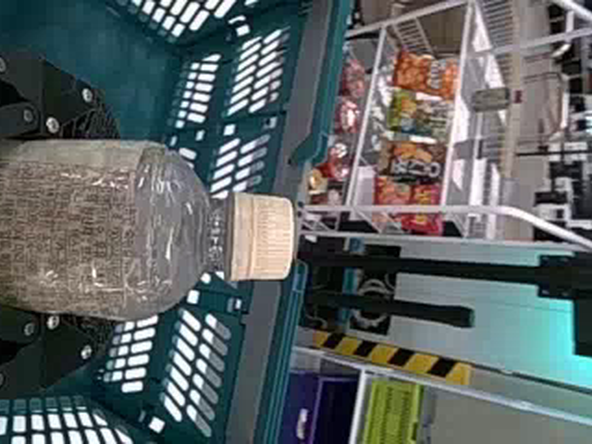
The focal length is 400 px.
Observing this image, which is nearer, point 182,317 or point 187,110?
point 182,317

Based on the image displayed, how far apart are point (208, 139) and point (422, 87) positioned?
3.985 feet

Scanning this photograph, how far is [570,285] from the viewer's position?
1.035 metres

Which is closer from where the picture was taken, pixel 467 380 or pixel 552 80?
pixel 467 380

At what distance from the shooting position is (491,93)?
1243 mm

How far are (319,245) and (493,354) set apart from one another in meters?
0.880

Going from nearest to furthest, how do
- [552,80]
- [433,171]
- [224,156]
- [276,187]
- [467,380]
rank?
[276,187], [224,156], [433,171], [467,380], [552,80]

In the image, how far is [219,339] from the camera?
0.340m

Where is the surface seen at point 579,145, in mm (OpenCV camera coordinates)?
(4799, -1306, 7130)

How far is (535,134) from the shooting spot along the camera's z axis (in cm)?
694.8

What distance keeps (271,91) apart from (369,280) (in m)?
1.951

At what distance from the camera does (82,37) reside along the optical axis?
1.340 feet

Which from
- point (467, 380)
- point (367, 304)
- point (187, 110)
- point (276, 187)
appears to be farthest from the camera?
point (467, 380)

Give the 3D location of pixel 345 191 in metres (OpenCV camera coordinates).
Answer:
(0.178, -0.114, 1.515)

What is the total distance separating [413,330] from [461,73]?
4.196ft

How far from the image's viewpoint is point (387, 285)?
2.168 m

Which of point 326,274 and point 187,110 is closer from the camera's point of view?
point 187,110

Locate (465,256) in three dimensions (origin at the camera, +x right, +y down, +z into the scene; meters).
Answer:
(0.795, 0.162, 1.958)

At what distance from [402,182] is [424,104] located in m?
0.296

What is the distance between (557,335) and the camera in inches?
66.18

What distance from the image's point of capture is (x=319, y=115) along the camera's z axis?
0.343 metres

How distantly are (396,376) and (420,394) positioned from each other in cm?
11.5

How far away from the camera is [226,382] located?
32.2cm
